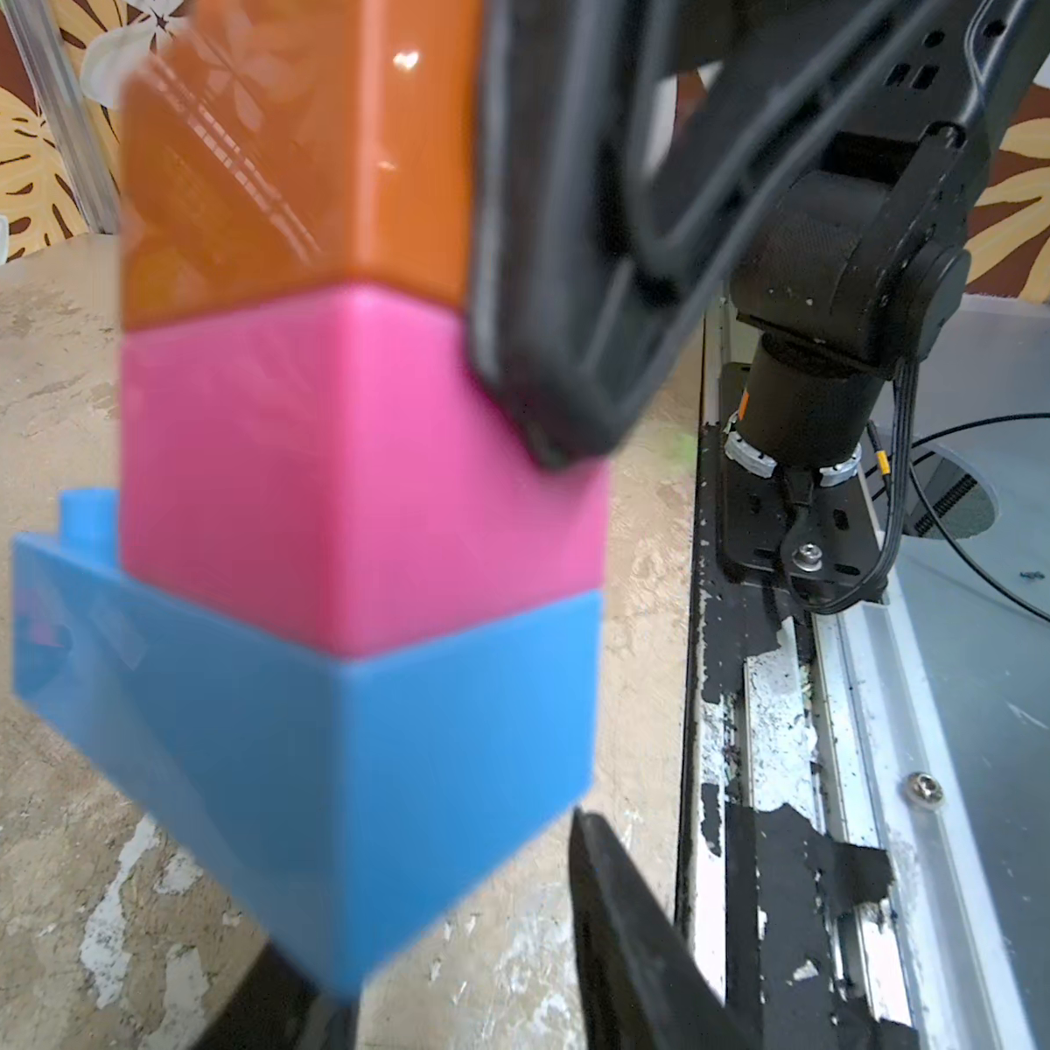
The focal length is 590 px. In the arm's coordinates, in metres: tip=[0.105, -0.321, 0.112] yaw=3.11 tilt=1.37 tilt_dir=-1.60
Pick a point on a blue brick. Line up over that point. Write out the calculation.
Blue brick: at (370, 803)
Going straight down, the gripper lands at: (484, 1038)
Offset right in the image ≈ -0.006 m
Offset up in the image ≈ -0.026 m (measured parallel to the ground, though from here the point appears above the landing spot)
Image right, in the arm's axes = (cos(yaw), sin(yaw)) = (cos(3.11), sin(3.11)) = (-1.000, 0.032)
Image up, in the arm's axes = (-sin(yaw), cos(yaw)) = (-0.032, -1.000)
Move = offset right × image right + offset up × image up = -0.006 × (-1.000, 0.032) + (-0.026) × (-0.032, -1.000) = (0.007, 0.026) m
Target = tip + move = (0.105, -0.321) + (0.007, 0.026) = (0.112, -0.295) m
Length of the move = √(0.007² + 0.026²) = 0.027 m
Lined up to begin with (within 0.02 m)? 0.027 ≥ 0.02, so no
